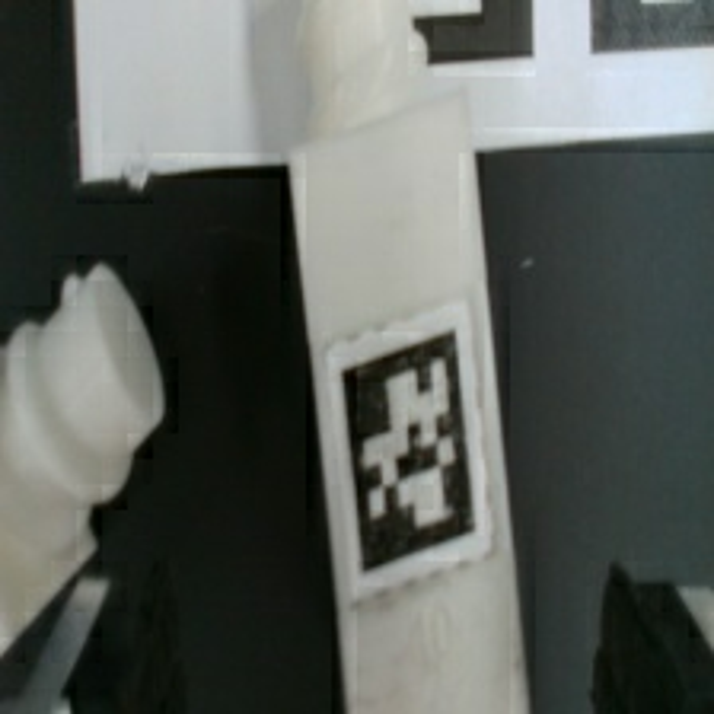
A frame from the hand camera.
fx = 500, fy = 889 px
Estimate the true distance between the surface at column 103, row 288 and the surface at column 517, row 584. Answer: 9.4 cm.
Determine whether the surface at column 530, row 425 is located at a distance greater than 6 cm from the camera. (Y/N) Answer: Y.
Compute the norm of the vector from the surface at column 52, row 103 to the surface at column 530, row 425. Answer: 11.2 cm.
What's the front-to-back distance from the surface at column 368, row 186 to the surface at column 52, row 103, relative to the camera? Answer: 2.6 cm.
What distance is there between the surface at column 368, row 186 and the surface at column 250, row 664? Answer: 6.9 cm.
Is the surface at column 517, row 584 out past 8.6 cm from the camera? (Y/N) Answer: Y.
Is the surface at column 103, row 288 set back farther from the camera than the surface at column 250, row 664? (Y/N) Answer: N.
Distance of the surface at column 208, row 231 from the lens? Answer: 11.0 cm.
